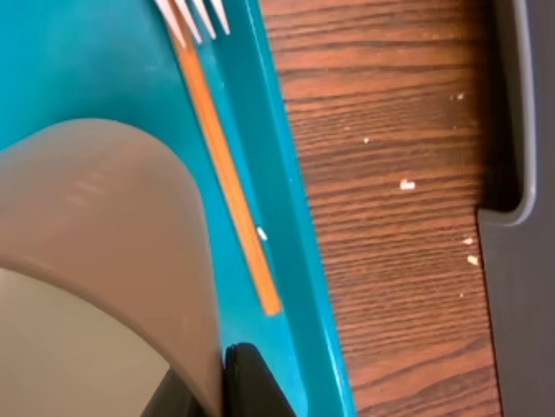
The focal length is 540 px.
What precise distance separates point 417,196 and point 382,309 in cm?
4.9

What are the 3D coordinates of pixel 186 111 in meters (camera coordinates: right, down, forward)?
(-0.033, -0.036, 0.193)

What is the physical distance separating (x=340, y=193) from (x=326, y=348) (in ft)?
0.197

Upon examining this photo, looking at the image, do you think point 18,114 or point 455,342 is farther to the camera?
point 455,342

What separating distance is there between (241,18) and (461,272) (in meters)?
0.140

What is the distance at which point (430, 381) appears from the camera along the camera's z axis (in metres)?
0.245

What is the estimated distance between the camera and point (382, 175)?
219mm

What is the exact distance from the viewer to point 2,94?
6.96 inches

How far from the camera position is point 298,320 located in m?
0.217

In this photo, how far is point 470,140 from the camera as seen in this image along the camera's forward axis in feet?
0.735

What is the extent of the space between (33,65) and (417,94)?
14.5 centimetres

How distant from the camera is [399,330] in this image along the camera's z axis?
23.6 centimetres

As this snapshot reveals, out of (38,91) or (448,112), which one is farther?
(448,112)

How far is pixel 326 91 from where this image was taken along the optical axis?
20.7 cm

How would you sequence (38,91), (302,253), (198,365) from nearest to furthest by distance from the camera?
(198,365)
(38,91)
(302,253)

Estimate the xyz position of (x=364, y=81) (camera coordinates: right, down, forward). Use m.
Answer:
(0.033, -0.049, 0.209)

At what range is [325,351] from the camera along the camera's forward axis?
213 mm

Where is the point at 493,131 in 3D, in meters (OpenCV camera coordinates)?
(0.087, -0.032, 0.225)

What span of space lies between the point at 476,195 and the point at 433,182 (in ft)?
0.065

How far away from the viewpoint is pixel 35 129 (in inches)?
7.12

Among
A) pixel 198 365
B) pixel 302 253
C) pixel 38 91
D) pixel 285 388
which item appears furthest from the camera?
pixel 285 388

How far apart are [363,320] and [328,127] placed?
82 mm
